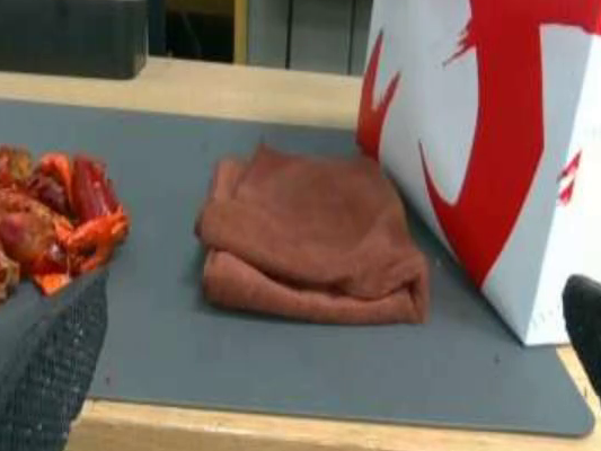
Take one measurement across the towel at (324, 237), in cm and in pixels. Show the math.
Real size ≈ 13.7 cm
Edges: (196, 224), (415, 247)
Size in the image = sqrt((415 - 196)^2 + (247 - 224)^2) = 220 px
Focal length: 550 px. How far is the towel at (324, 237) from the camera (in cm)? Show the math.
Depth = focal length * real size / size in the image = 550 * 13.7 / 220 = 34.2 cm
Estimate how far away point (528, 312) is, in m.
0.308
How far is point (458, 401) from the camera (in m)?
0.271
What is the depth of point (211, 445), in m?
0.251
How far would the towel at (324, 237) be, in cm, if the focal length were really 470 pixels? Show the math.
Depth = focal length * real size / size in the image = 470 * 13.7 / 220 = 29.3 cm
